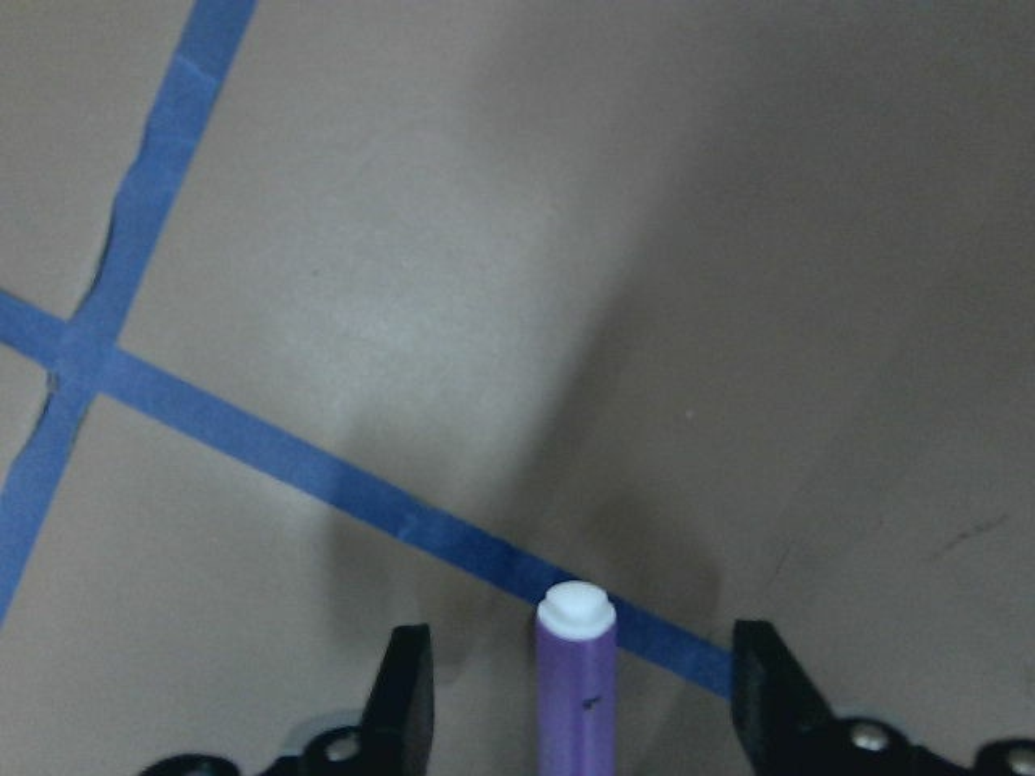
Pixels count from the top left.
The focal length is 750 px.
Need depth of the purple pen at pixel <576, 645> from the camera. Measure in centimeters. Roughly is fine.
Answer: ~15 cm
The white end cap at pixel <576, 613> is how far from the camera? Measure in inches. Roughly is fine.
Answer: ~6 in
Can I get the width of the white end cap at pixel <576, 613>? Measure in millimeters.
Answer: ~15 mm
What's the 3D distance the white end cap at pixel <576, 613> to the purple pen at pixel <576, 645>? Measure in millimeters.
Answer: ~6 mm
